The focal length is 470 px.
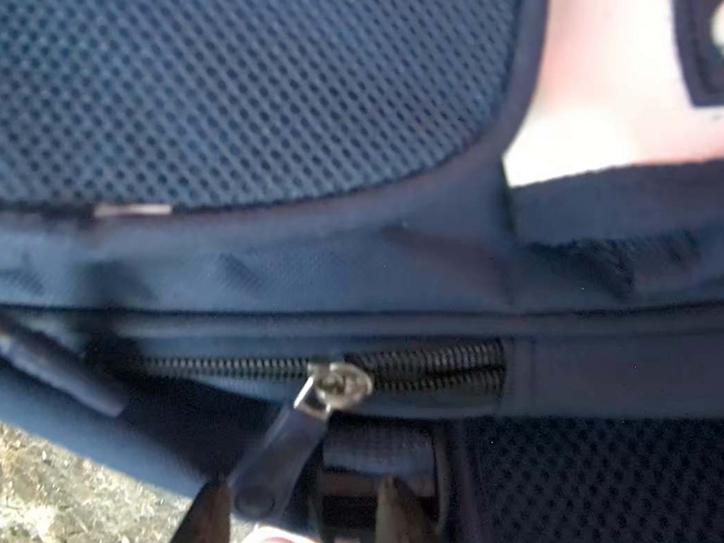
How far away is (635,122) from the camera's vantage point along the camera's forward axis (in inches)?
3.29

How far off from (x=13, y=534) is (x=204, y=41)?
9.99 inches

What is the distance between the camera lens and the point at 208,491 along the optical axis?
84mm

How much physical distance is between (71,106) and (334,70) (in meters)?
0.036

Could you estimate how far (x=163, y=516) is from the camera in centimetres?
19.7

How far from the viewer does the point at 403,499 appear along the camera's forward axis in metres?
0.088

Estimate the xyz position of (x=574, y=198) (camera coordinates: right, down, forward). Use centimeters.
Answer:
(3.6, -1.2, 8.5)

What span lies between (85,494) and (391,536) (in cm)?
18.4

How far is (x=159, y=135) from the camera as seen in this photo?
0.060m

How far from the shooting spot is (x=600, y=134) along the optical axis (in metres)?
0.084

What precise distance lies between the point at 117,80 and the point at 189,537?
2.56 inches

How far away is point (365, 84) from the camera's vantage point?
2.65 inches

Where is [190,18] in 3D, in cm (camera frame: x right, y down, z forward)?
(-2.3, -3.2, 5.9)

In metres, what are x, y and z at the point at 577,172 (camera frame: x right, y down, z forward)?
(0.036, -0.016, 0.086)

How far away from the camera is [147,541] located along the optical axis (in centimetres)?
19.9

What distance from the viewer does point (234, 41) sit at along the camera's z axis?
6.1cm

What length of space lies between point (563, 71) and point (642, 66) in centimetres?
1.3
